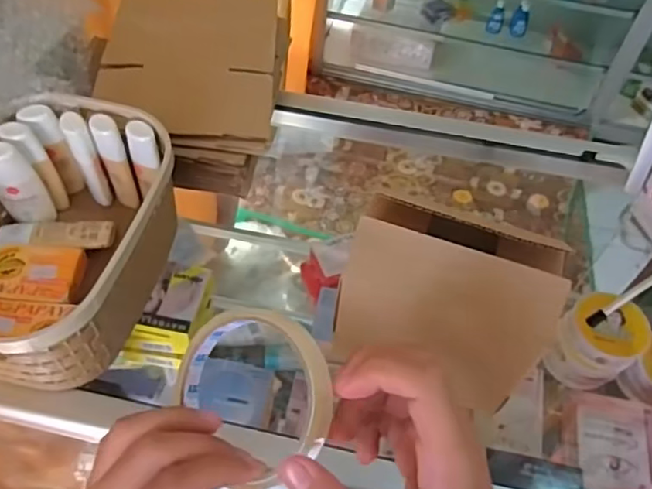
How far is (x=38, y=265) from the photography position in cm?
47.1

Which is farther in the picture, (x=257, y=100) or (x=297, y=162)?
(x=297, y=162)

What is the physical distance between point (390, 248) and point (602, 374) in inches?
16.58

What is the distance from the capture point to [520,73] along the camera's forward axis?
6.850ft

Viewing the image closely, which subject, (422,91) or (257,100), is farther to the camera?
(422,91)

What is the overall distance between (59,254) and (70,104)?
0.404 ft

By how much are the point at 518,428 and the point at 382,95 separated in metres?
1.519

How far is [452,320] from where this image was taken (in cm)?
37.9

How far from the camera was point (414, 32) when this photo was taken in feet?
6.449

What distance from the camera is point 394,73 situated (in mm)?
2017

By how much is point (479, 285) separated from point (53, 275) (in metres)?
0.327

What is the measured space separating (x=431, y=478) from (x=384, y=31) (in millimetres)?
1899

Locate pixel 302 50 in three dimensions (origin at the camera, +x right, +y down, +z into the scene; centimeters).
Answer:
(-7.1, -56.5, 173.9)

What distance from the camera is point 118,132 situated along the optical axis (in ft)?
1.559

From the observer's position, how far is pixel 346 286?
0.385 meters

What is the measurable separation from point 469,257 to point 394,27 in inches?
69.56

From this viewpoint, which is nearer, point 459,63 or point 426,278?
point 426,278

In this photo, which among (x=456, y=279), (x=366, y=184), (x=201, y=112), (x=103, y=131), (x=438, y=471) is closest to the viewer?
(x=438, y=471)

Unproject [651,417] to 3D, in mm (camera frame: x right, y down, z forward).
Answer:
(336, 179, 628)

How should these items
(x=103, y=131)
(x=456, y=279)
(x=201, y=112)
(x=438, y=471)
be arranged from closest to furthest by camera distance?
(x=438, y=471) < (x=456, y=279) < (x=103, y=131) < (x=201, y=112)

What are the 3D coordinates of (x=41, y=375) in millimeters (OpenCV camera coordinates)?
(-203, 93, 418)

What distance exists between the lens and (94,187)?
512 mm

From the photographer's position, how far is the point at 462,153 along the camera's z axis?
6.316 feet
